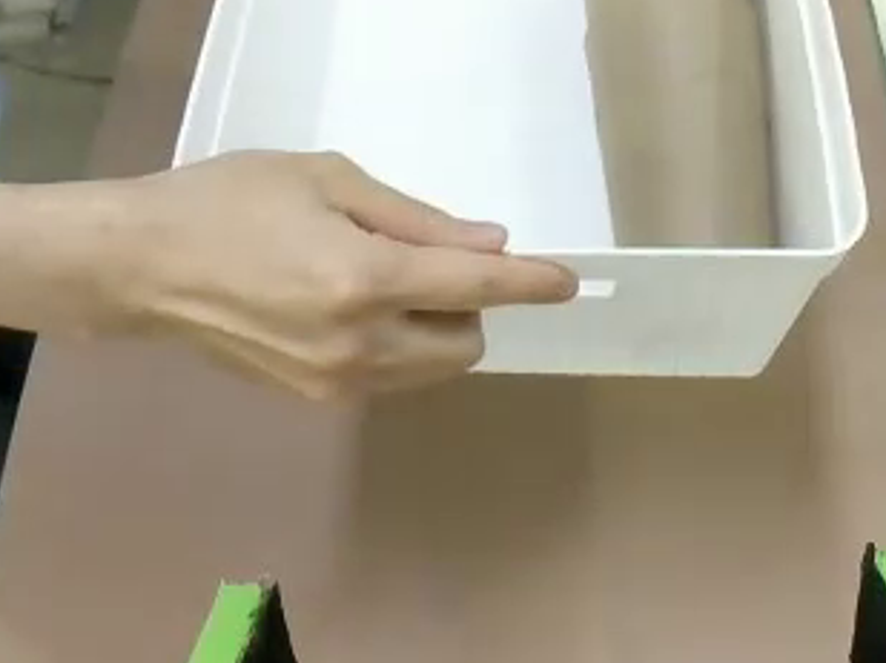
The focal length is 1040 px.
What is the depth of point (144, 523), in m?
0.624
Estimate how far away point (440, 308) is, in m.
0.326
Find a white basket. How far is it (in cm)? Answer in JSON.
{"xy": [397, 27], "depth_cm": 56.7}
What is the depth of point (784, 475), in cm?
57.5
